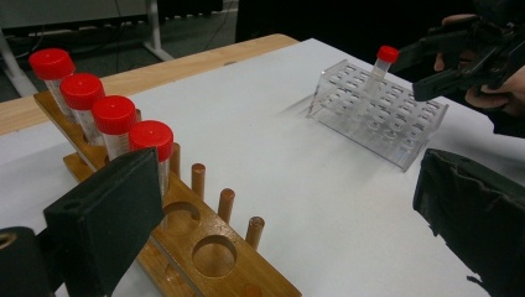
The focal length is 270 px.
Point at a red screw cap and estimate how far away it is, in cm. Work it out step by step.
Location: (114, 110)
Edges: (113, 95), (113, 134)
Span in the image = 134 − 95 = 39 px
Physical span ≈ 2.1 cm
Depth = focal length × physical span ÷ span in the image = 270 × 2.1 ÷ 39 = 14.5 cm
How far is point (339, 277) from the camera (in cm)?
22.9
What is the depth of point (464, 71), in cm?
26.9
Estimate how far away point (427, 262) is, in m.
0.25
